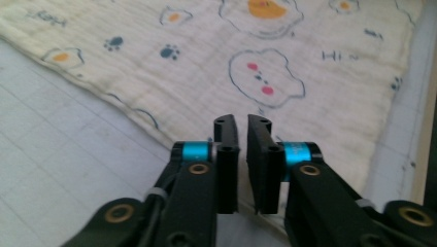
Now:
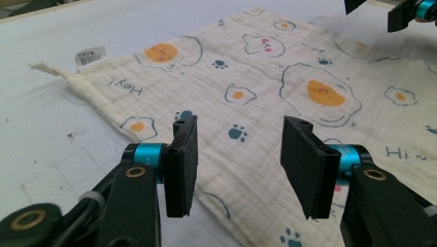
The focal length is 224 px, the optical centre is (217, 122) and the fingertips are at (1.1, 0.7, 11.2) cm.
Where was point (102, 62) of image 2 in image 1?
out of view
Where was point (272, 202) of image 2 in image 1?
[202, 110]
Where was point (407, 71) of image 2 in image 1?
out of view
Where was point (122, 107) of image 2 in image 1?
[43, 40]
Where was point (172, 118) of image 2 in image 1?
[101, 46]
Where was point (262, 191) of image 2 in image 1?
[192, 102]
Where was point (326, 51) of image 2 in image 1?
out of view
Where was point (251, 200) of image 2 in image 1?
[180, 109]
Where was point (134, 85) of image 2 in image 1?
[56, 17]
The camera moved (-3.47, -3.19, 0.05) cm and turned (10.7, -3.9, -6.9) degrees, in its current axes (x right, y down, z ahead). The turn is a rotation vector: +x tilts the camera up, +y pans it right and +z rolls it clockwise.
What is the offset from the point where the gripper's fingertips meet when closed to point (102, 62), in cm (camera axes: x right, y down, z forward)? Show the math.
Same point in image 1: out of view, so can't triangulate
Depth ≈ 23.4 cm
Right of the camera ≈ -12.1 cm
Down from the camera ≈ -6.4 cm
From the fingertips = (right, down, depth) − fingertips = (-12.1, -6.4, 23.4) − (1.1, 0.7, 11.2) = (-13.2, -7.1, 12.2) cm
Between the fingers? no
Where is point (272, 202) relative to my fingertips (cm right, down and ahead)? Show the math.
Same point in image 1: (202, 110)
Lens distortion: small
Corrected for the turn = (202, 110) rotated by (-10.7, 3.9, 6.9) degrees = (216, 151)
Shift in x = 216 − 272 = -56 px
Pixels from centre = 216 − 217 = -1 px
Depth = (focal length × move right − pixels from centre × move ahead) ÷ shift = (224 × (-3.47) − (-1) × 0.05) ÷ (-56) = (-777.28 − (-0.05)) ÷ (-56) = -777.23 ÷ (-56) = 13.9 cm
Right of the camera = (x − centre x) × depth ÷ focal length = (272 − 217) × 13.9 ÷ 224 = 3.4 cm
Down from the camera = (y − centre y) × depth ÷ focal length = (202 − 122) × 13.9 ÷ 224 = 5.0 cm
From the fingertips = (right, down, depth) − fingertips = (3.4, 5.0, 13.9) − (1.1, 0.7, 11.2) = (2.3, 4.3, 2.7) cm
Between the fingers? no
